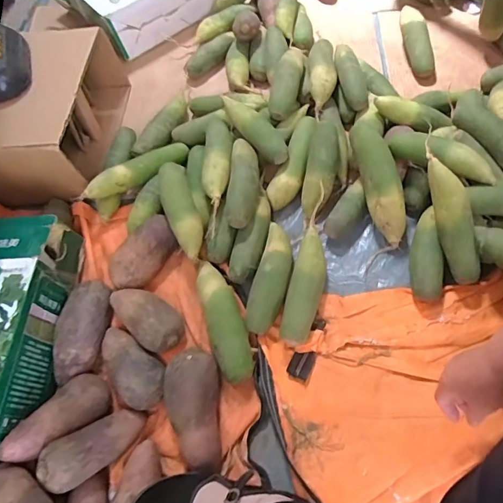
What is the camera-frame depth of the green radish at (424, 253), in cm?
74.5
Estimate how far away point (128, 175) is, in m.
0.839
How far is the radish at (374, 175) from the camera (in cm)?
75.6
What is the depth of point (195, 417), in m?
0.589
